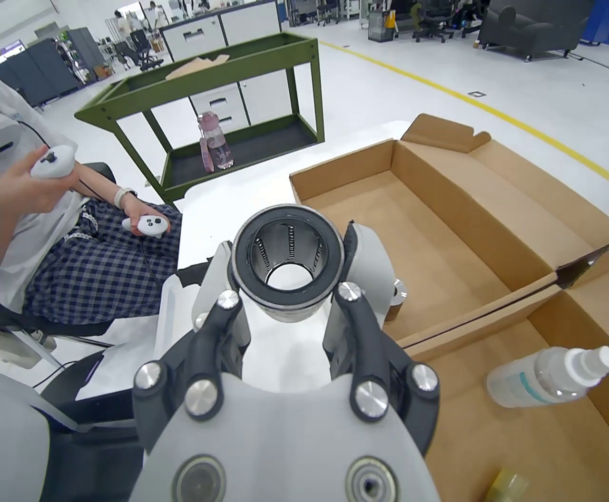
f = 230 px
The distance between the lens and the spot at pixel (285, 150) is 3.1 feet.
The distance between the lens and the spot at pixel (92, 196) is 2.0 feet.
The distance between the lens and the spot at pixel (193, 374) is 0.2 feet.
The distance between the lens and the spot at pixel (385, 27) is 11.6 feet.
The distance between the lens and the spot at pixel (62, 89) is 13.0 feet.
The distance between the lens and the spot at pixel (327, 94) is 7.9 feet.
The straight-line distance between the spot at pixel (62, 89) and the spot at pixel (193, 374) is 21.6 feet.
